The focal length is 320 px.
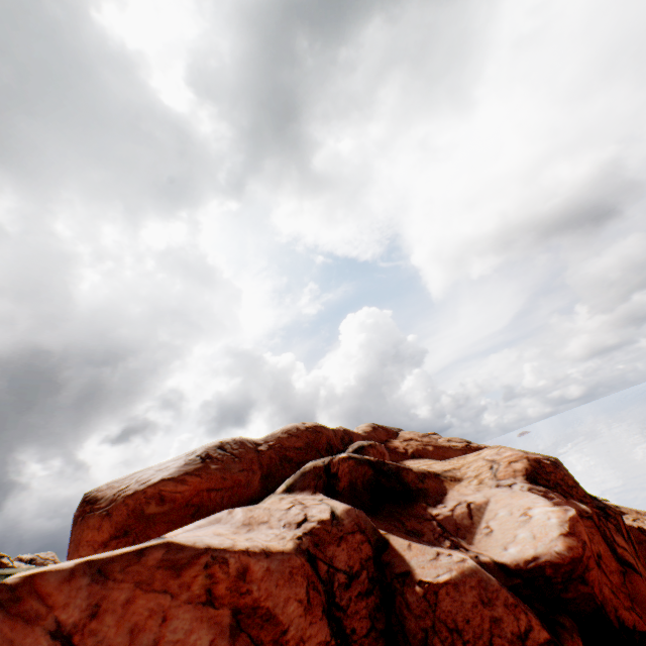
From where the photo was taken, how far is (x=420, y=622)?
12492 millimetres

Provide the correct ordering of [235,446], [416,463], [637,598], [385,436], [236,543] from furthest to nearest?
[385,436]
[416,463]
[235,446]
[637,598]
[236,543]

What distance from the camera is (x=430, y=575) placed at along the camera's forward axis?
1366 centimetres

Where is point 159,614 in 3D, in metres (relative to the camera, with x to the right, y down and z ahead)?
(-5.15, 9.20, 10.20)

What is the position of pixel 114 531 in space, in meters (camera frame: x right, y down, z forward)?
(-12.57, 12.57, 19.48)

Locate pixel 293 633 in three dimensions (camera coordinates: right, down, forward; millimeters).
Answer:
(-1052, 10961, 11406)

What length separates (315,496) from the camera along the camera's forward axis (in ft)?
65.7

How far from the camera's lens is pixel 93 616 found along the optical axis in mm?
9227

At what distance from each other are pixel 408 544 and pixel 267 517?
7024mm

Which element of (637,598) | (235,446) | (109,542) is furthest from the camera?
(235,446)

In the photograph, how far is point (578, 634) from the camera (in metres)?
13.1

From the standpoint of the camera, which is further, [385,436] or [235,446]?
[385,436]

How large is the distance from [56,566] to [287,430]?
19.6 meters

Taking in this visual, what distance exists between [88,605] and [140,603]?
1476mm

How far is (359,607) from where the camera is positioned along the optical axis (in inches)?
520

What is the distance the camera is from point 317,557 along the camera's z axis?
46.0ft

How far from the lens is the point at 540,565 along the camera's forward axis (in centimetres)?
1436

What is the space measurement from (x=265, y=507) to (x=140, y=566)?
787 cm

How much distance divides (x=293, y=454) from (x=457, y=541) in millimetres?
13564

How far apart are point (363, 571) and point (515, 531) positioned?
8.14 metres

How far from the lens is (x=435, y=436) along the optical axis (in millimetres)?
52688

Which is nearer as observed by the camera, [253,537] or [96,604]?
[96,604]

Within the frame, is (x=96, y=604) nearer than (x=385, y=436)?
Yes
